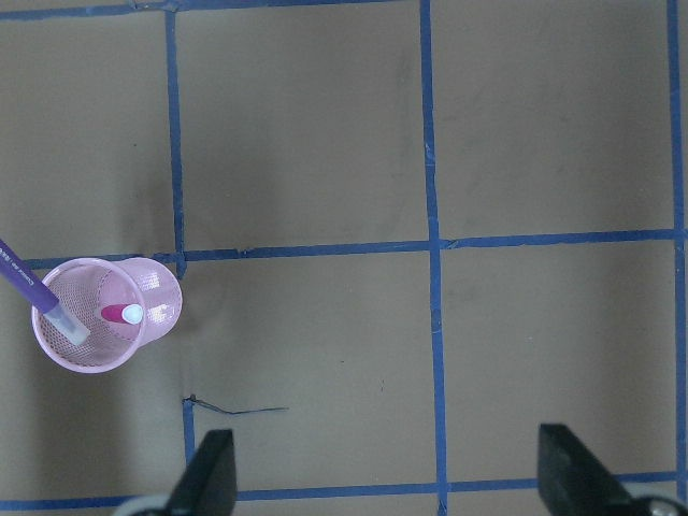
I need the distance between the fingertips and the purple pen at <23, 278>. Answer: 27.9 cm
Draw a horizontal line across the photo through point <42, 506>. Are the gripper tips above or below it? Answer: above
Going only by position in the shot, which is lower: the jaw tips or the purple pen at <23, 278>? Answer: the jaw tips
